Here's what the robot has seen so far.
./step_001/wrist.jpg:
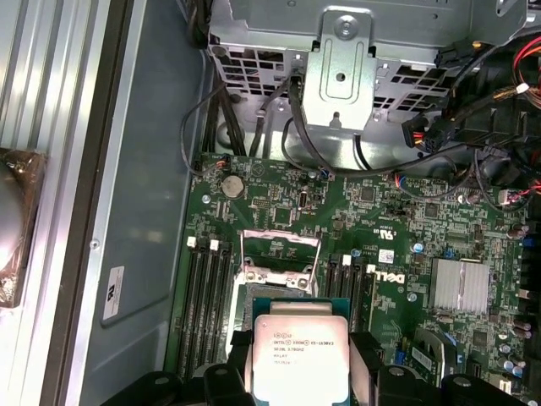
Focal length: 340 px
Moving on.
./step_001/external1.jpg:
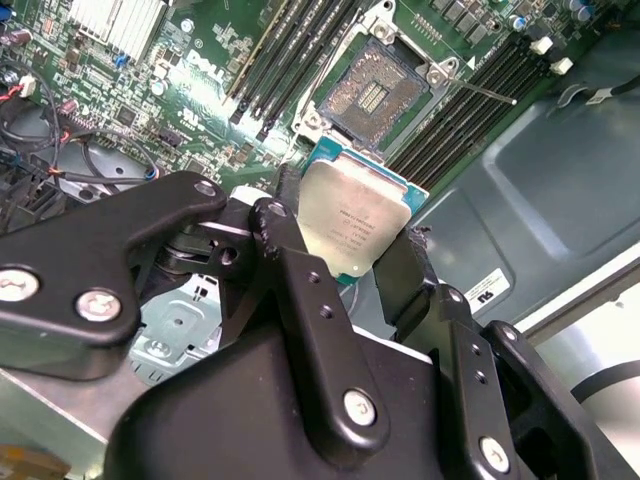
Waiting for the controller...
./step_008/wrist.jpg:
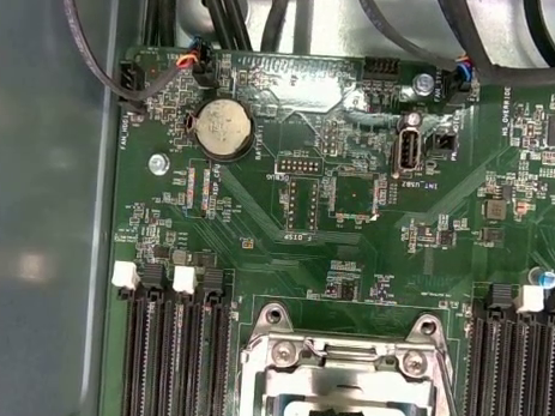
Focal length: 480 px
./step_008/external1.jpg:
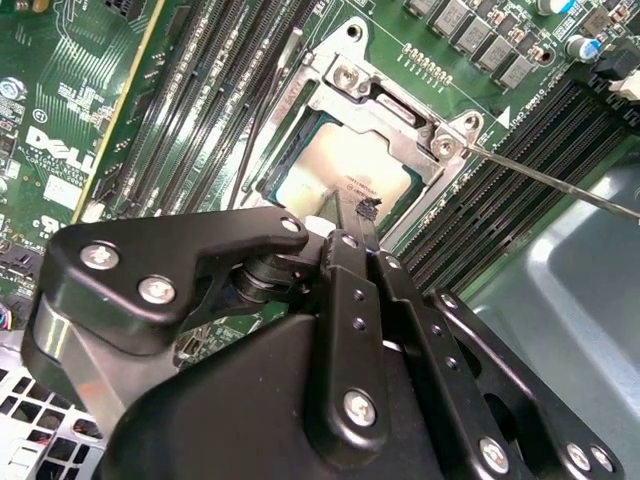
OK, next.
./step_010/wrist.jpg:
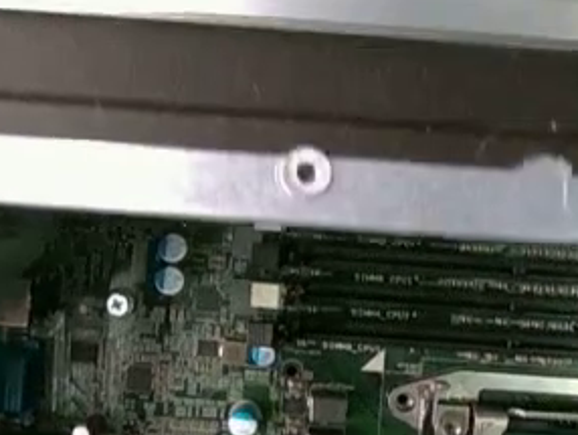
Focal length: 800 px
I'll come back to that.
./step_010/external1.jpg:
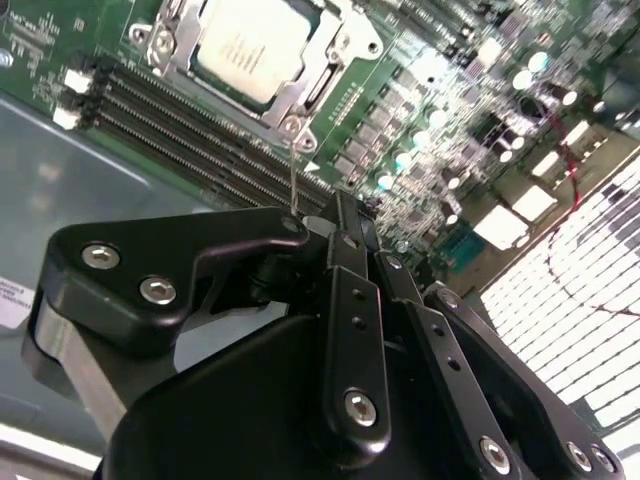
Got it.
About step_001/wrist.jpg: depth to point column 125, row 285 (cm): 21.2
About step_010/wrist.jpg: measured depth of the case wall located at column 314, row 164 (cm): 7.7
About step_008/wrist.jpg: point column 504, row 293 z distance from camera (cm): 14.8
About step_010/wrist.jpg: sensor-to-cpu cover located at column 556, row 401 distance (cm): 22.4
